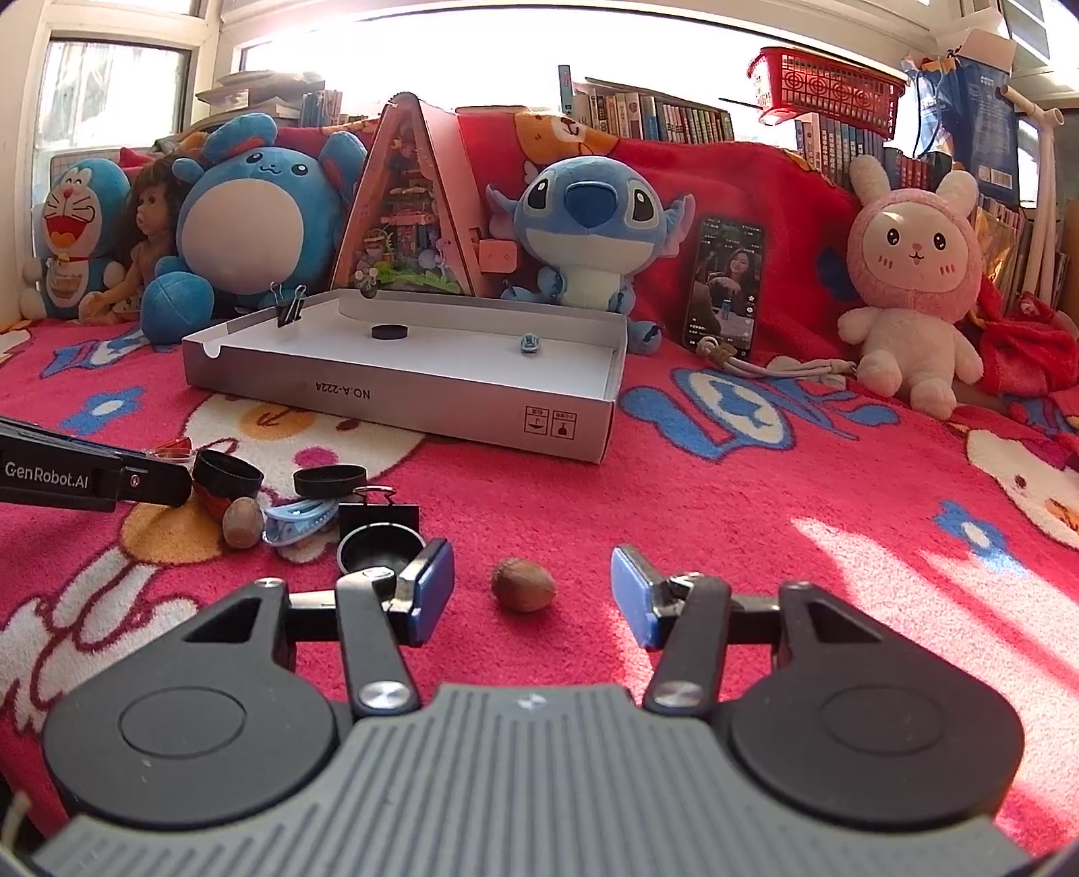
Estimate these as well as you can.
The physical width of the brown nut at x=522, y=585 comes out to 2.2 cm.
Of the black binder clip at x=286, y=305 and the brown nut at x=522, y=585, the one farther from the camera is the black binder clip.
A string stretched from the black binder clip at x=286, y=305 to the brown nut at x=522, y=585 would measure 36.0 cm.
